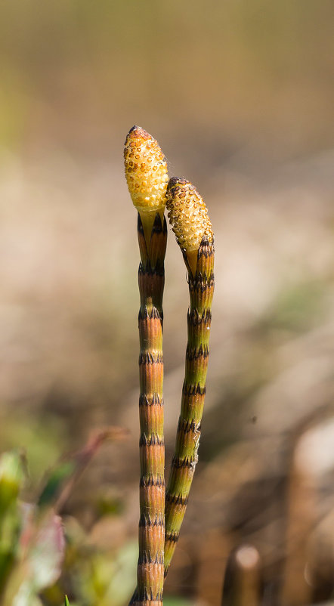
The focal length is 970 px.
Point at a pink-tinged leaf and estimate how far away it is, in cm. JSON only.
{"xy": [47, 553], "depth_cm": 30.2}
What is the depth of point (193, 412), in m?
0.236
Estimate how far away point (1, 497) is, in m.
0.306
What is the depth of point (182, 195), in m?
0.223
